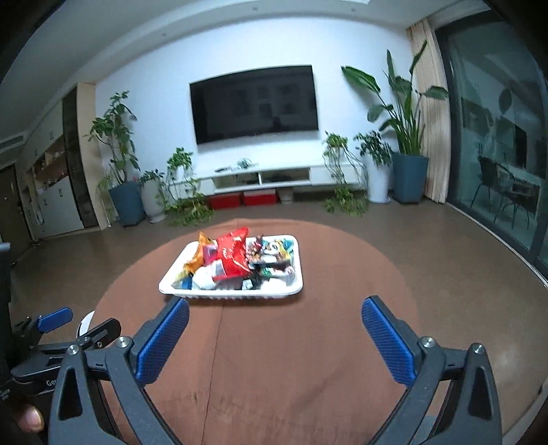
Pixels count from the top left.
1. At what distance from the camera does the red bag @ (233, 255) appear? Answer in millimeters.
374 millimeters
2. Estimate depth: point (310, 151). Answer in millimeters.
2038 millimeters
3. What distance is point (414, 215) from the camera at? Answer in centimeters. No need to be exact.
167 centimeters
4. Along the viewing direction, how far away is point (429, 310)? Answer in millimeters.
772 millimeters
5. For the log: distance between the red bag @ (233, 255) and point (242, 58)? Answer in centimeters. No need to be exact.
226 centimeters
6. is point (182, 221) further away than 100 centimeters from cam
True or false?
True
